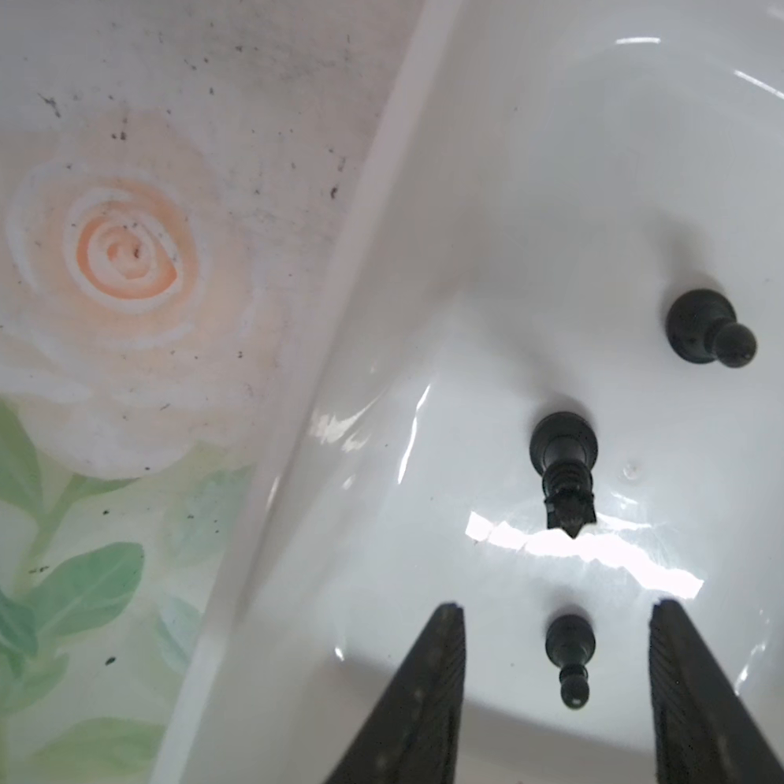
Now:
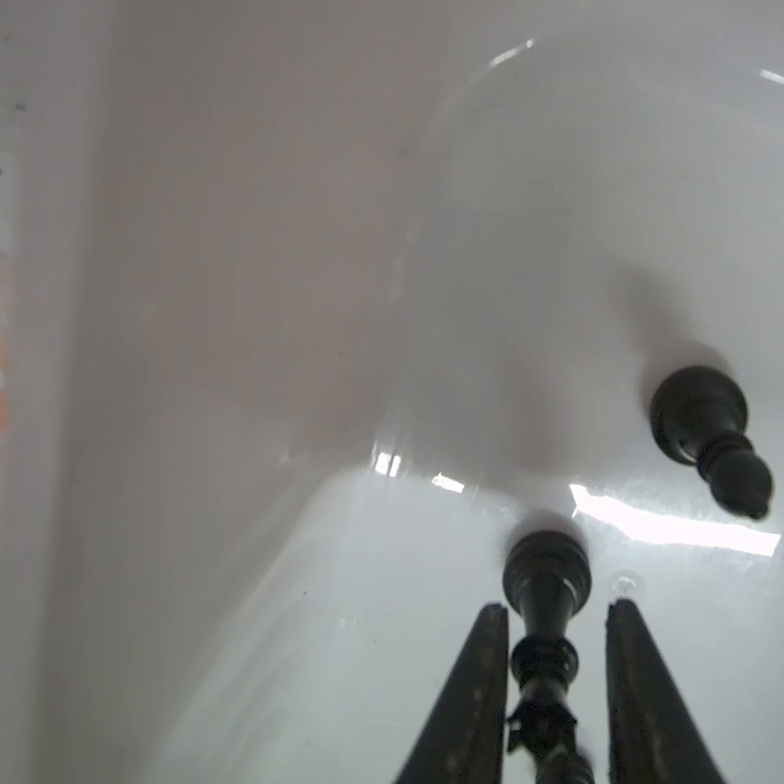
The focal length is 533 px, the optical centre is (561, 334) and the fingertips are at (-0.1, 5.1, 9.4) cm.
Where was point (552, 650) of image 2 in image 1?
[573, 468]
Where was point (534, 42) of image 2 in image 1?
[621, 40]
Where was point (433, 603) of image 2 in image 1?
[471, 468]
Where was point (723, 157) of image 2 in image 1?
[731, 140]
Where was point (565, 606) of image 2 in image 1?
[582, 451]
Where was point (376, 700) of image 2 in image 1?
[418, 554]
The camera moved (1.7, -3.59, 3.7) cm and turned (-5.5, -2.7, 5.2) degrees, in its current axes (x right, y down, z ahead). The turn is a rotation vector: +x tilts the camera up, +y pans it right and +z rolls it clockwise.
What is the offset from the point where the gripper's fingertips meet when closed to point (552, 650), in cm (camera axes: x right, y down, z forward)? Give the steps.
Match in image 1: (573, 468)
Lens distortion: small
Corrected for the turn = (573, 468) rotated by (5.5, 2.7, -5.2) degrees = (607, 412)
Shift in y = 412 − 650 = -238 px
Pixels from centre = 412 − 334 = 78 px
Depth = (focal length × move down − pixels from centre × move ahead) ÷ shift = (533 × (-3.59) − 78 × 3.7) ÷ (-238) = (-1913.47 − 288.6) ÷ (-238) = -2202.07 ÷ (-238) = 9.3 cm
Right of the camera ≈ -0.1 cm
Down from the camera ≈ 5.1 cm
From the fingertips = (right, down, depth) − fingertips = (-0.1, 5.1, 9.3) − (-0.1, 5.1, 9.4) = (0.0, 0.0, -0.1) cm
Would closing now pinch that exact spot? yes
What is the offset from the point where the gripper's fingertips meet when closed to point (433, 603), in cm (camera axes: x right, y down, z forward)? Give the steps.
Match in image 1: (471, 468)
Lens distortion: small
Corrected for the turn = (471, 468) rotated by (5.5, 2.7, -5.2) degrees = (508, 420)
Shift in y = 420 − 603 = -183 px
Pixels from centre = 420 − 334 = 86 px
Depth = (focal length × move down − pixels from centre × move ahead) ÷ shift = (533 × (-3.59) − 86 × 3.7) ÷ (-183) = (-1913.47 − 318.2) ÷ (-183) = -2231.67 ÷ (-183) = 12.2 cm
Right of the camera ≈ -2.9 cm
Down from the camera ≈ 5.8 cm
From the fingertips = (right, down, depth) − fingertips = (-2.9, 5.8, 12.2) − (-0.1, 5.1, 9.4) = (-2.8, 0.7, 2.8) cm
Would closing now pinch that exact spot? no
